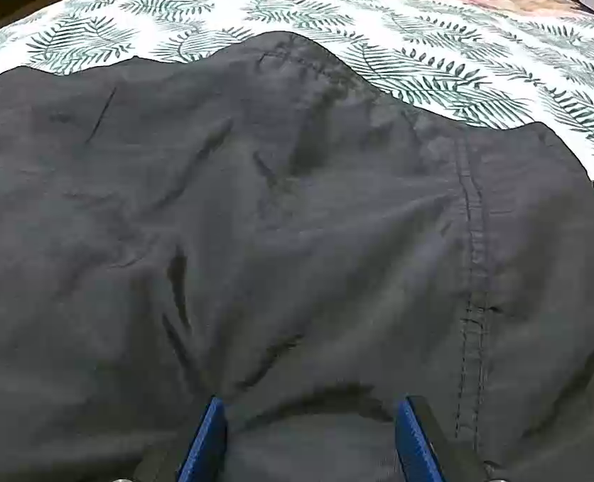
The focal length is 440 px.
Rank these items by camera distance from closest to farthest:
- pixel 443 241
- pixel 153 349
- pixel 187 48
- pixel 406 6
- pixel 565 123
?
pixel 153 349 → pixel 443 241 → pixel 565 123 → pixel 187 48 → pixel 406 6

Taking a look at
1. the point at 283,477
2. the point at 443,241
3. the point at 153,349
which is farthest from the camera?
the point at 443,241

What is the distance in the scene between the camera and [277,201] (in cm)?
20.4

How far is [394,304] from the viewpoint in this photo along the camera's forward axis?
0.165 meters

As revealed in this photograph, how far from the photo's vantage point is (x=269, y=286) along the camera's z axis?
0.559 ft

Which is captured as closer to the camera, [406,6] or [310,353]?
[310,353]

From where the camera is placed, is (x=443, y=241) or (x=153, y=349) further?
(x=443, y=241)

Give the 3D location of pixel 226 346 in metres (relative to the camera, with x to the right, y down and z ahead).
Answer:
(-0.025, 0.037, 0.156)

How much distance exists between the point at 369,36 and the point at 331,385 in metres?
0.485

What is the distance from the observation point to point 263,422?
0.139 meters

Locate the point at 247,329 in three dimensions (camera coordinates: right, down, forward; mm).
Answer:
(-18, 32, 159)

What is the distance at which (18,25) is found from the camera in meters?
0.668

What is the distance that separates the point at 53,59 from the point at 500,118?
1.634ft

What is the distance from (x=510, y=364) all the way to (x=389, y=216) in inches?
3.22

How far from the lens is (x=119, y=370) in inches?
5.55

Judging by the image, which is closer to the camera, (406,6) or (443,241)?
(443,241)

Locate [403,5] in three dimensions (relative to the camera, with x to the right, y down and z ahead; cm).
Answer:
(17.5, -41.0, 67.9)

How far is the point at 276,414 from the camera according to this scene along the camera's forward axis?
0.141 meters

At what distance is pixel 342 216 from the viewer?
195mm

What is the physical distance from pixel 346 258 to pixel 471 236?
59mm

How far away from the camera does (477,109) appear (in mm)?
361

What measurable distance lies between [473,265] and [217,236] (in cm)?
10.9

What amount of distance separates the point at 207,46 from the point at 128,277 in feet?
1.257
